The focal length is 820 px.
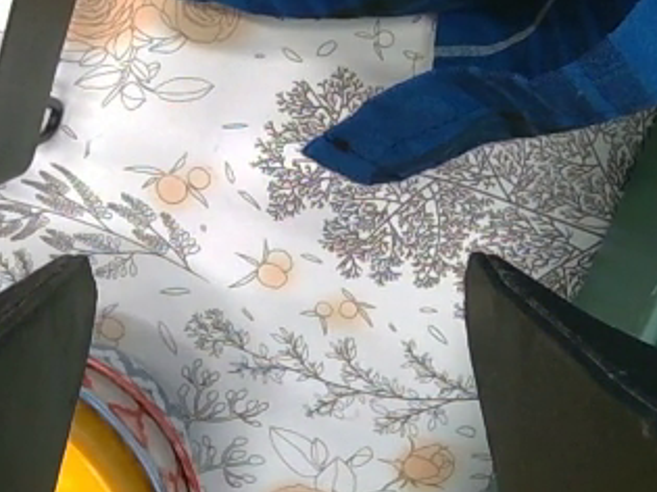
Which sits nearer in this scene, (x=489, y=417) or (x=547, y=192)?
(x=489, y=417)

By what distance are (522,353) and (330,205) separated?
17.7 cm

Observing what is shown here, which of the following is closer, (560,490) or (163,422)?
(560,490)

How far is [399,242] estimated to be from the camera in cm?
29.2

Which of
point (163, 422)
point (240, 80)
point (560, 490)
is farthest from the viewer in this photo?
point (240, 80)

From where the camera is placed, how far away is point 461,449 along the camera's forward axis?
1.024 feet

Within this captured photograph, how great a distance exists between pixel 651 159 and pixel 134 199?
0.575 feet

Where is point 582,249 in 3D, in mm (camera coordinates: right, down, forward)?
(87, 1, 287)

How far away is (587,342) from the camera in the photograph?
0.332 feet

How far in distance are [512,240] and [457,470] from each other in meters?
0.090

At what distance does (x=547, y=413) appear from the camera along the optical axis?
107mm

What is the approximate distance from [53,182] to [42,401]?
192mm

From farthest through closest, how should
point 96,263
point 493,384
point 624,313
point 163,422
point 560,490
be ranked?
point 96,263, point 163,422, point 624,313, point 493,384, point 560,490

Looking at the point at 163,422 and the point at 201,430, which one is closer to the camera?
the point at 163,422

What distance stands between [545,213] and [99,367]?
0.511 ft

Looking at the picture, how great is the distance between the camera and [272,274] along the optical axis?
29.9 centimetres

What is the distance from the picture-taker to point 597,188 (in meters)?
0.281

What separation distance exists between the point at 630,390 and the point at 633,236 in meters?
0.170

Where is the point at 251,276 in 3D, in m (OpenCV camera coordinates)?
(-0.028, 0.011, 0.300)

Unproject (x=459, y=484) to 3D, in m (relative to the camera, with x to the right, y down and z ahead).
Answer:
(0.048, 0.088, 0.316)

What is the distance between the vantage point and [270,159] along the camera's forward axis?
0.287 m

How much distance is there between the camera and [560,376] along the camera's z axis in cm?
10.2

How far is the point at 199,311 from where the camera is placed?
305 mm
